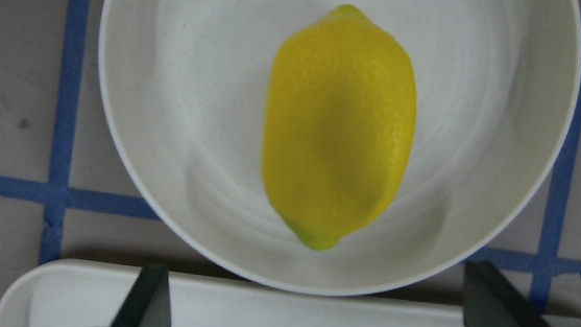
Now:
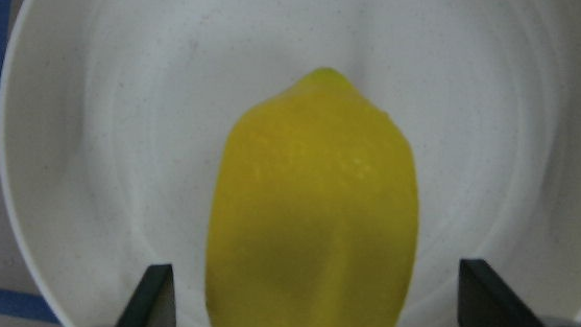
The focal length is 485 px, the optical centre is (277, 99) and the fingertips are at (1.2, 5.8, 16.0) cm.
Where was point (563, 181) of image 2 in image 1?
[523, 94]
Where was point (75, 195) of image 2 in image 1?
[151, 110]
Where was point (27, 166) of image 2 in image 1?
[119, 85]
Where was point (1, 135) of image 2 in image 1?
[102, 58]
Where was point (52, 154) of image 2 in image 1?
[134, 77]
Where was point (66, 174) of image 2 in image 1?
[144, 94]
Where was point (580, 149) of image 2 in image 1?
[536, 69]
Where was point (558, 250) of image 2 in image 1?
[519, 146]
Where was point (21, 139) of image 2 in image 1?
[115, 64]
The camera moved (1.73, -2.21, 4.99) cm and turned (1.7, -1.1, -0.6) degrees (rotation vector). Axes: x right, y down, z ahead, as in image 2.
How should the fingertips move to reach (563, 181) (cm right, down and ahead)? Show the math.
Same point in image 1: (523, 94)
Lens distortion: small
Corrected for the turn = (523, 94) rotated by (-1.7, 1.1, 0.6) degrees = (535, 111)
Disparity in y = 111 - 181 = -70 px
Pixels from centre = 111 - 99 = 12 px
Depth = (focal length * move down - pixels from centre * move ahead) / disparity = (485 * (-2.21) - 12 * 4.99) / (-70) = (-1071.85 - 59.88) / (-70) = -1131.73 / (-70) = 16.2 cm
Right of the camera = (x - centre x) * depth / focal length = (563 - 277) * 16.2 / 485 = 9.6 cm
Down from the camera = (y - centre y) * depth / focal length = (181 - 99) * 16.2 / 485 = 2.7 cm
Offset = (right, down, depth) - fingertips = (9.6, 2.7, 16.2) - (1.2, 5.8, 16.0) = (8.4, -3.1, 0.2) cm
Between the fingers? no
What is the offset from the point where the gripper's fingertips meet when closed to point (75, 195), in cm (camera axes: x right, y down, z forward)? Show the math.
Same point in image 1: (151, 110)
Lens distortion: small
Corrected for the turn = (151, 110) rotated by (-1.7, 1.1, 0.6) degrees = (161, 123)
Disparity in x = 161 - 75 = 86 px
Pixels from centre = 161 - 277 = -116 px
Depth = (focal length * move right - pixels from centre * move ahead) / disparity = (485 * 1.73 - (-116) * 4.99) / 86 = (839.05 - (-578.84)) / 86 = 1417.89 / 86 = 16.5 cm
Right of the camera = (x - centre x) * depth / focal length = (75 - 277) * 16.5 / 485 = -6.9 cm
Down from the camera = (y - centre y) * depth / focal length = (195 - 99) * 16.5 / 485 = 3.3 cm
Offset = (right, down, depth) - fingertips = (-6.9, 3.3, 16.5) - (1.2, 5.8, 16.0) = (-8.1, -2.5, 0.5) cm
Between the fingers? no
